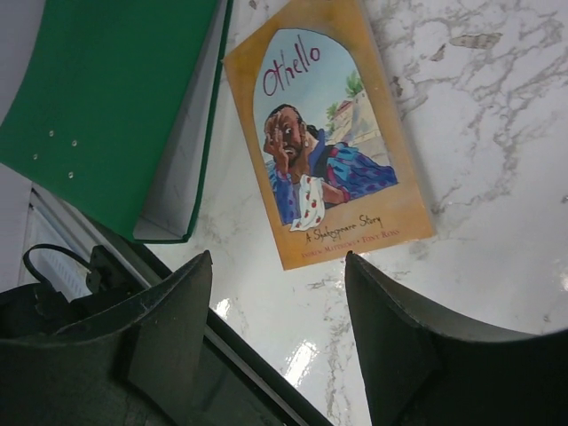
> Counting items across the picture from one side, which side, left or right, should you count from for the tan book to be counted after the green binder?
left
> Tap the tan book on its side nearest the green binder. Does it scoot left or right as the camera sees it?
right
